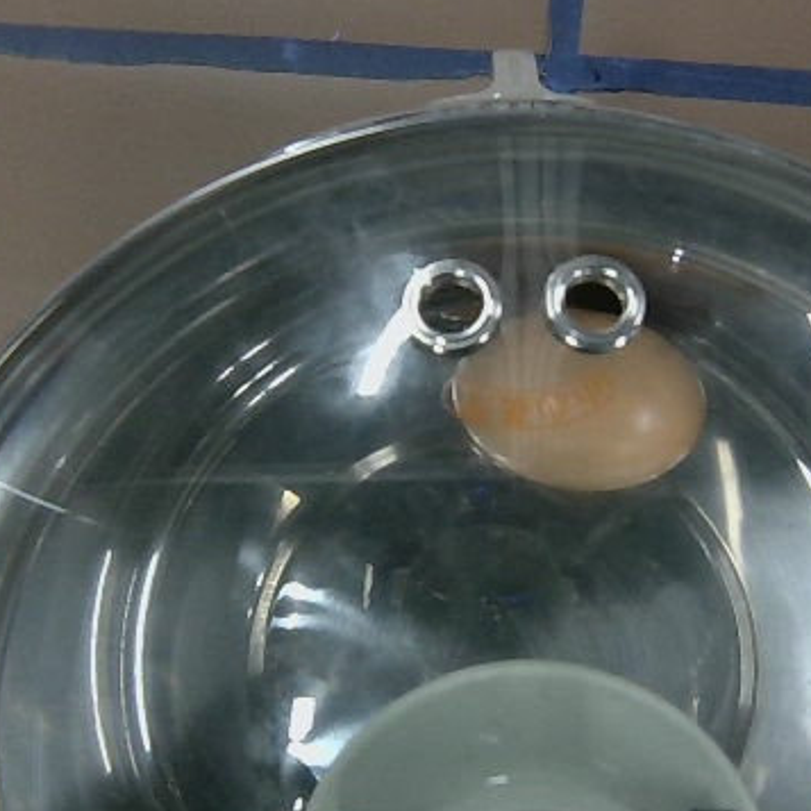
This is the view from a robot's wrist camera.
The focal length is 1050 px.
(1) How long is the egg at pixel (575,421), measured along its longest visible side? Round it.
Solution: ~2 in.
(2) What's the z-distance of the egg at pixel (575,421) from the camera? Round it.
Solution: ~9 in.
